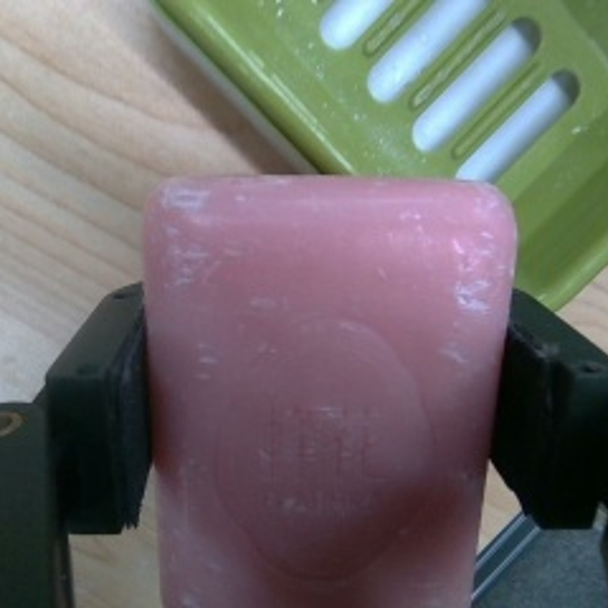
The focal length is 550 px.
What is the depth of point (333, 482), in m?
0.081
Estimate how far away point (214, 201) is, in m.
0.073
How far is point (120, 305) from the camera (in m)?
0.091
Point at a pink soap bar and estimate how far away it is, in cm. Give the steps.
Position in the image: (328, 282)
Opposite edges: (153, 392), (495, 392)
Size in the image = 495 - 153 = 342 px
Real size: about 5.0 cm
Depth = focal length * real size / size in the image = 550 * 5.0 / 342 = 8.0 cm
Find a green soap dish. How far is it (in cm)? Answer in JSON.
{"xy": [571, 100], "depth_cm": 14.0}
